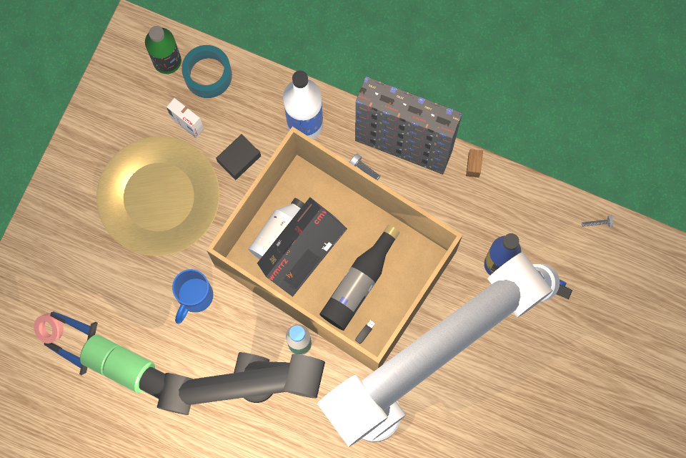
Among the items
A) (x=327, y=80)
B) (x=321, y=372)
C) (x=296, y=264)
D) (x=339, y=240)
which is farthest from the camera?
(x=327, y=80)

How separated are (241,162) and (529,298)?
73.1cm

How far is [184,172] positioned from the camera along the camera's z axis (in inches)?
113.00

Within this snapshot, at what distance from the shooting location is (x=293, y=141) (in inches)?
108.89

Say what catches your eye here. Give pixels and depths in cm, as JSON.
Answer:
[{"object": "mug", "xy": [191, 293], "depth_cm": 281.5}, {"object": "plate", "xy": [158, 196], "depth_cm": 286.0}]

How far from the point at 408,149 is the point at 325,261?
286mm

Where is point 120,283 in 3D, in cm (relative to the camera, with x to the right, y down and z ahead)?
(-45.9, 11.1, 282.5)

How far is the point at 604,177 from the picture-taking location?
11.841 feet

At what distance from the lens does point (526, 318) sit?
9.200 feet

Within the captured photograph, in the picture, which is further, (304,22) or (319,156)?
(304,22)

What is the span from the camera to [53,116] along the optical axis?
3655 millimetres

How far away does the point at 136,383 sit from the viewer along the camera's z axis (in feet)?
8.33

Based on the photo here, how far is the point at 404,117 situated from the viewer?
2.61 metres

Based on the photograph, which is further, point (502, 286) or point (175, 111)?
point (175, 111)

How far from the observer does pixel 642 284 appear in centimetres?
281.8

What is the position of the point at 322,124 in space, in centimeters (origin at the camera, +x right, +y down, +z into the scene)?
(-4.3, -21.8, 287.6)

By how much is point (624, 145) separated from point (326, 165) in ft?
3.73

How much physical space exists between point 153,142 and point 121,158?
0.251ft
